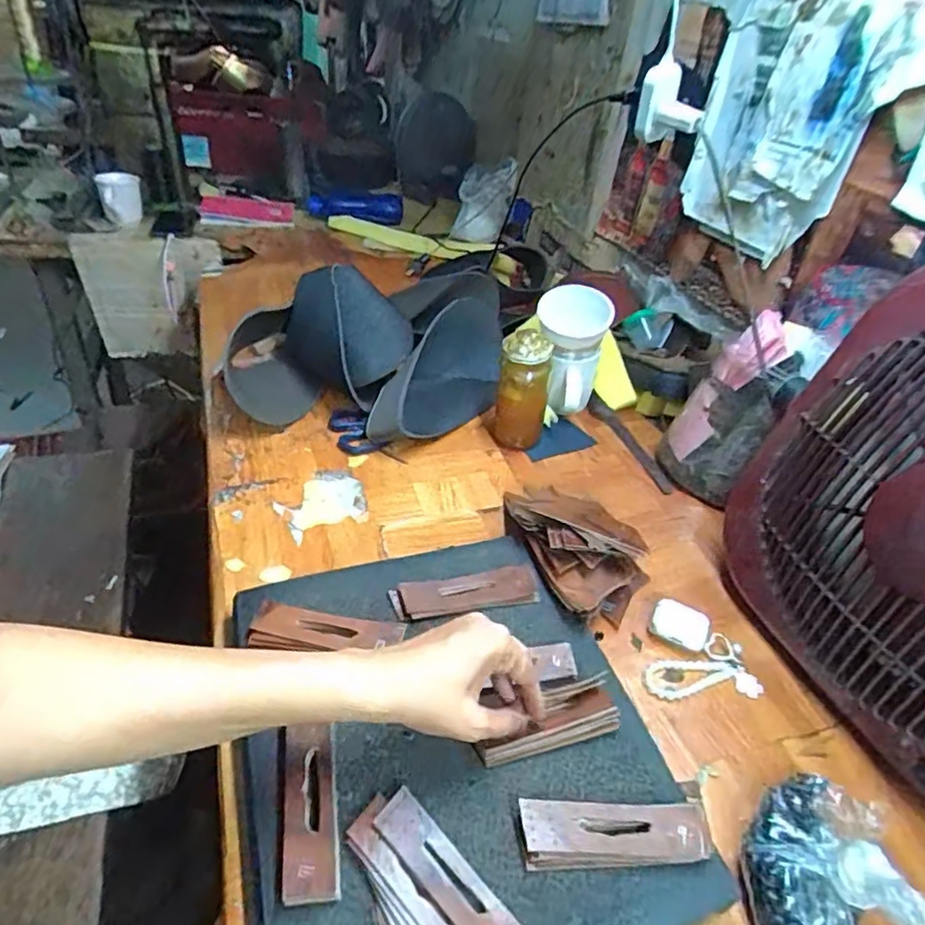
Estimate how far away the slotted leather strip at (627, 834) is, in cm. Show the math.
Opposite edges: (521, 833), (710, 833)
Physical size ≈ 12.5 cm
Apparent size = 710 − 521 = 189 px
Focal length ≈ 610 px
Depth = focal length × physical size / apparent size = 610 × 12.5 / 189 = 40.3 cm
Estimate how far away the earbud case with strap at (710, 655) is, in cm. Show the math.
Opposite edges: (643, 685), (761, 685)
Physical size ≈ 10.6 cm
Apparent size = 761 − 643 = 118 px
Depth = focal length × physical size / apparent size = 610 × 10.6 / 118 = 54.8 cm
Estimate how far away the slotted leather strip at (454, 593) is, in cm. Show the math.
Opposite edges: (392, 605), (537, 582)
Physical size ≈ 13.4 cm
Apparent size = √((537 − 392)² + (605 − 582)²) = 147 px
Depth = focal length × physical size / apparent size = 610 × 13.4 / 147 = 55.6 cm
